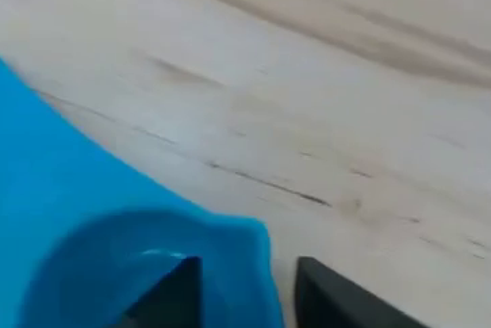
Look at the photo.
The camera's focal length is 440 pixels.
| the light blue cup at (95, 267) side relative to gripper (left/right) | left |
